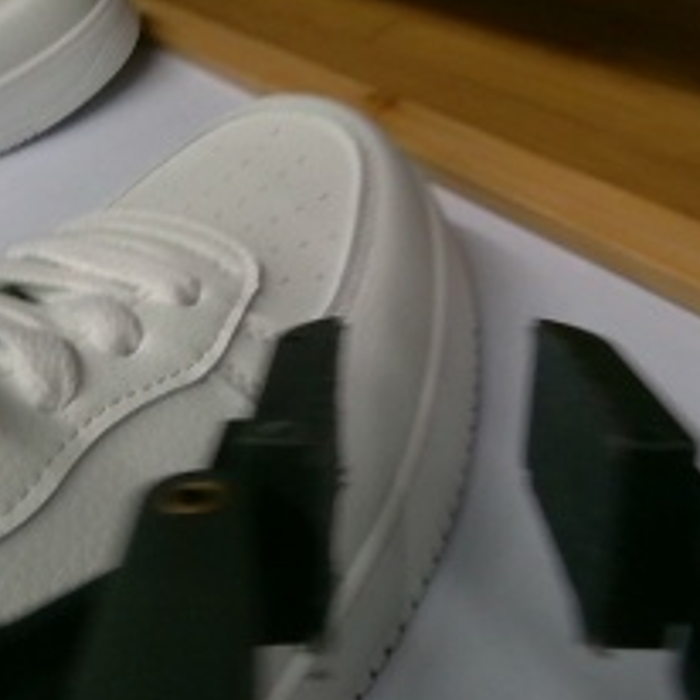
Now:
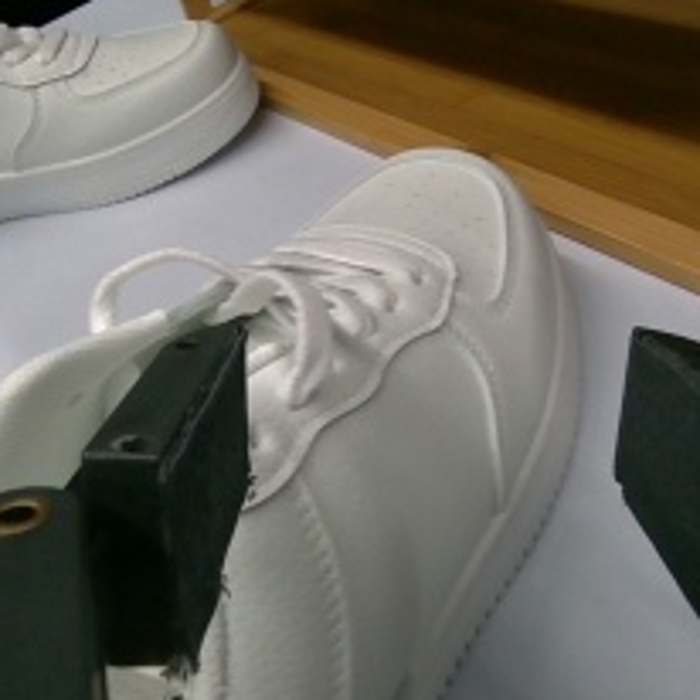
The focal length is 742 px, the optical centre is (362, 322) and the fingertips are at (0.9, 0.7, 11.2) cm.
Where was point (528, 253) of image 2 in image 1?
[388, 243]
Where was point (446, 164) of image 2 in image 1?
[299, 118]
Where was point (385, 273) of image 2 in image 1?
[142, 289]
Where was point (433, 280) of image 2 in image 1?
[216, 297]
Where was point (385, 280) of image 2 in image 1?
[138, 300]
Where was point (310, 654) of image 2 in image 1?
out of view
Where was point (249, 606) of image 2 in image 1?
out of view
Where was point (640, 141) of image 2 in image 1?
[586, 79]
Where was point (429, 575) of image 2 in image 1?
out of view
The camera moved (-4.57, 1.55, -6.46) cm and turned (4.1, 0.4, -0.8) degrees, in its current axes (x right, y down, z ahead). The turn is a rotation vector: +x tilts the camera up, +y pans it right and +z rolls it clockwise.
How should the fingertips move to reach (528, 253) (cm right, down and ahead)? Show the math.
Match in image 1: (388, 243)
Lens distortion: small
Corrected for the turn = (388, 243) rotated by (-4.1, -0.4, 0.8) degrees = (383, 297)
Shift in x = 383 - 528 = -145 px
Pixels from centre = 383 - 362 = 21 px
Depth = (focal length · move right - pixels from centre · move ahead) / shift = (742 · (-4.57) - 21 · (-6.46)) / (-145) = (-3390.94 - (-135.66)) / (-145) = -3255.28 / (-145) = 22.5 cm
Right of the camera = (x - centre x) · depth / focal length = (528 - 362) · 22.5 / 742 = 5.0 cm
Down from the camera = (y - centre y) · depth / focal length = (253 - 322) · 22.5 / 742 = -2.1 cm
Offset = (right, down, depth) - fingertips = (5.0, -2.1, 22.5) - (0.9, 0.7, 11.2) = (4.1, -2.8, 11.3) cm
Would the fingertips close on that exact spot? no
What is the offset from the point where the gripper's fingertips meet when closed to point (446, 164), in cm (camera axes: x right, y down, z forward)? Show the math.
Match in image 1: (299, 118)
Lens distortion: small
Corrected for the turn = (299, 118) rotated by (-4.1, -0.4, 0.8) degrees = (297, 173)
Shift in x = 297 - 446 = -149 px
Pixels from centre = 297 - 362 = -65 px
Depth = (focal length · move right - pixels from centre · move ahead) / shift = (742 · (-4.57) - (-65) · (-6.46)) / (-149) = (-3390.94 - 419.9) / (-149) = -3810.84 / (-149) = 25.6 cm
Right of the camera = (x - centre x) · depth / focal length = (446 - 362) · 25.6 / 742 = 2.9 cm
Down from the camera = (y - centre y) · depth / focal length = (164 - 322) · 25.6 / 742 = -5.5 cm
Offset = (right, down, depth) - fingertips = (2.9, -5.5, 25.6) - (0.9, 0.7, 11.2) = (2.0, -6.2, 14.4) cm
Would the fingertips close on that exact spot? no
